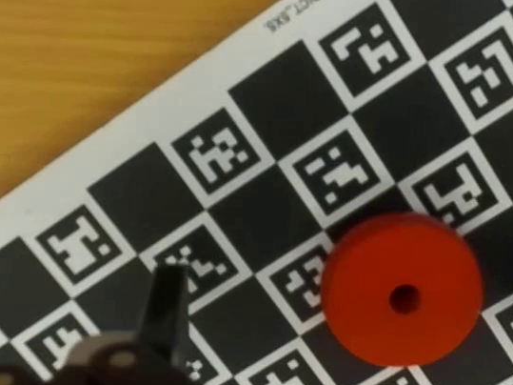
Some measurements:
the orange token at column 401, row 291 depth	16.3 centimeters
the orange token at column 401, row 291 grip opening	3.7 centimeters
